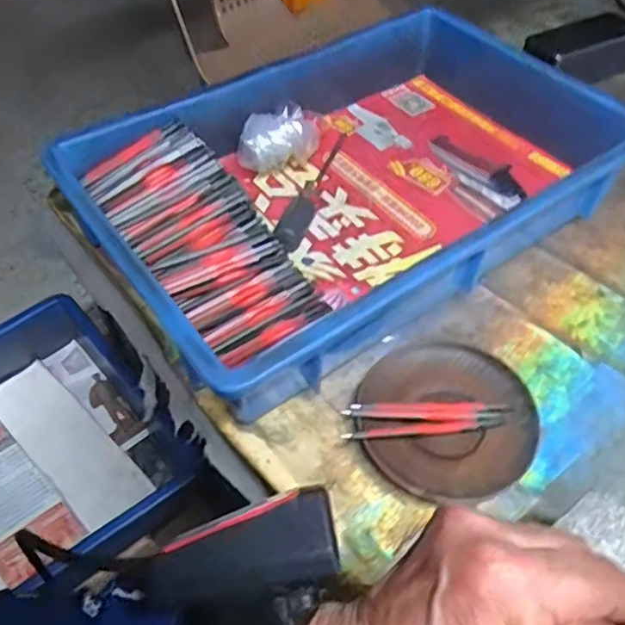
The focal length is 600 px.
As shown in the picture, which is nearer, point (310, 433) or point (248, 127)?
point (310, 433)

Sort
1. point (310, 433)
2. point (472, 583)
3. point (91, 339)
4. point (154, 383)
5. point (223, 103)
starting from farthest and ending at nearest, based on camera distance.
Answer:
point (91, 339), point (223, 103), point (154, 383), point (310, 433), point (472, 583)

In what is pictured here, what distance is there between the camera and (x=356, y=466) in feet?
1.276

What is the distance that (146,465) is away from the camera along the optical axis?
0.636m

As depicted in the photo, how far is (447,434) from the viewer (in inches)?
15.49

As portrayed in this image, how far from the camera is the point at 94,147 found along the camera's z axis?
0.488 metres

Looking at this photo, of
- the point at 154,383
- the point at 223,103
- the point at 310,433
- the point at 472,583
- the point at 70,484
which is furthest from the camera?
the point at 70,484

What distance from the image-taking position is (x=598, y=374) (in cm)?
42.5

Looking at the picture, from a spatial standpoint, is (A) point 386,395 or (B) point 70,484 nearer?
(A) point 386,395

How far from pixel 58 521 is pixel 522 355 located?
1.489 ft

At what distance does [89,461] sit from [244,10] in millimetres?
761

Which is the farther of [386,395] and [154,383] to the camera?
[154,383]

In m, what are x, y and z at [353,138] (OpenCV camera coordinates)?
(0.041, -0.175, 0.601)

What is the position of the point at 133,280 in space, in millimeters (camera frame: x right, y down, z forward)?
(-128, -23, 431)

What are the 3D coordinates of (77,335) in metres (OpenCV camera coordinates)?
(-0.272, 0.026, 0.705)

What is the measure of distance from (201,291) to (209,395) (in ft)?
0.266

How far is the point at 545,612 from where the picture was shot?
0.647 ft

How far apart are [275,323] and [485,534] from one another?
265 millimetres

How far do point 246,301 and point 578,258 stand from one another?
0.282 m

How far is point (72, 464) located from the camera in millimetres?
624

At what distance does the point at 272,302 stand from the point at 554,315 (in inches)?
8.68

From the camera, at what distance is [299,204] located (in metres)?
0.516

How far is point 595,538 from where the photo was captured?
11.90 inches
